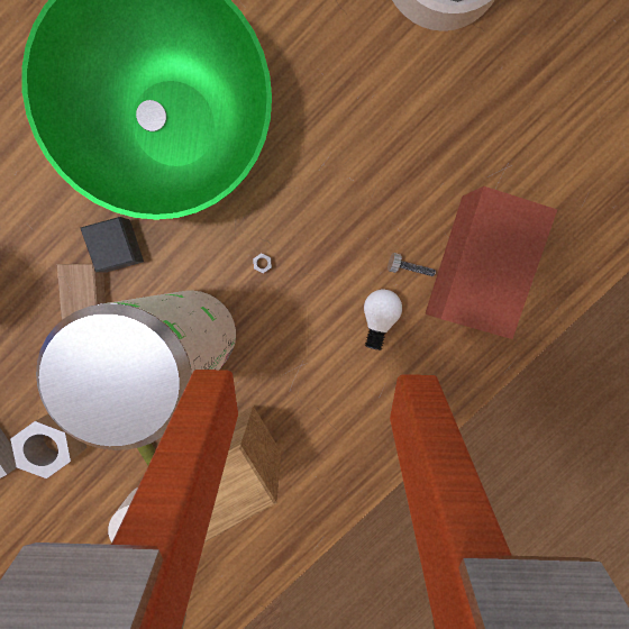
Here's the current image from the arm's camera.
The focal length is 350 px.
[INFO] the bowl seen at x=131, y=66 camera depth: 9.4 inches
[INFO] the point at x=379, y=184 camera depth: 10.4 inches
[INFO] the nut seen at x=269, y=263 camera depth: 10.2 inches
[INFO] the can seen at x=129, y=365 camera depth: 5.8 inches
